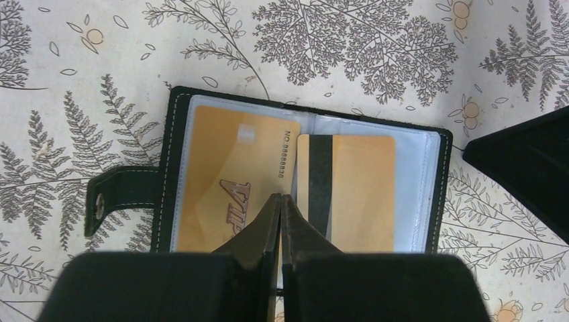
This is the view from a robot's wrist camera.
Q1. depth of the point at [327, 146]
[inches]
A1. 6.0 in

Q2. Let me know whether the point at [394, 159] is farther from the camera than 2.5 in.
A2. yes

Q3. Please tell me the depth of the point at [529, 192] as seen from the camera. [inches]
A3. 5.4 in

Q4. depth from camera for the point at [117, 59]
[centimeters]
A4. 14.2 cm

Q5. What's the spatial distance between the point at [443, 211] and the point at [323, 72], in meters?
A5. 0.105 m

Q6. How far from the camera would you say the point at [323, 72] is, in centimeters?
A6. 15.8 cm

